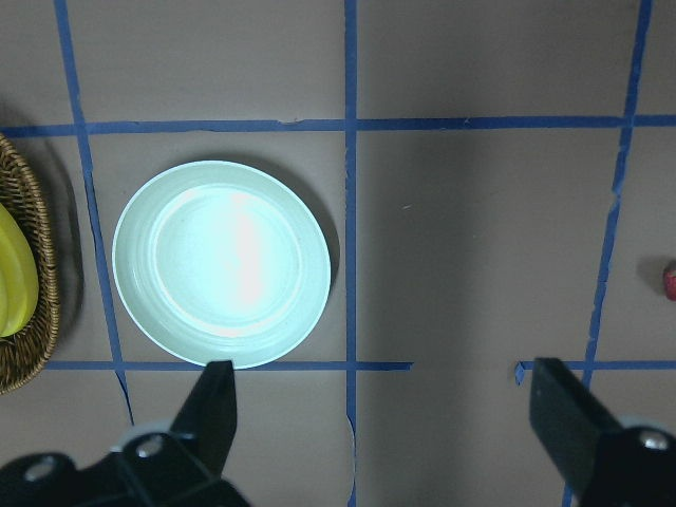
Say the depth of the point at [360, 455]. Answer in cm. ~52.9 centimetres
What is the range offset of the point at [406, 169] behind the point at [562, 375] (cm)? ~30.4 centimetres
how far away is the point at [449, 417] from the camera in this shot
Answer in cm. ~51.2 centimetres
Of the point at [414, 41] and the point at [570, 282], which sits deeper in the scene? the point at [570, 282]
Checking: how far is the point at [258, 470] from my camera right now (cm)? ~53.7 centimetres
